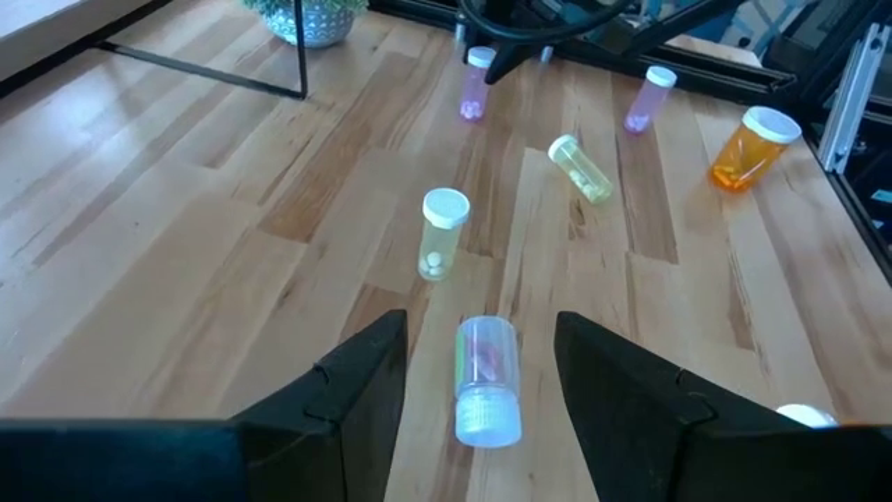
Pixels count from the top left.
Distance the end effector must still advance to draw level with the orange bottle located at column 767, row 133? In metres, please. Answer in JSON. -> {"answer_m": 0.293}
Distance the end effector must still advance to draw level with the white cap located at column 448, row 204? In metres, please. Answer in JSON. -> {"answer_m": 0.157}
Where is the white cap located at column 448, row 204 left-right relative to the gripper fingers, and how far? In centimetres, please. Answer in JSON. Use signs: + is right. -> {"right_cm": -1.1}
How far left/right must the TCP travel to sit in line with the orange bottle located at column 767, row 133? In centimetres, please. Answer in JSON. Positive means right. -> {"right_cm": 25.6}
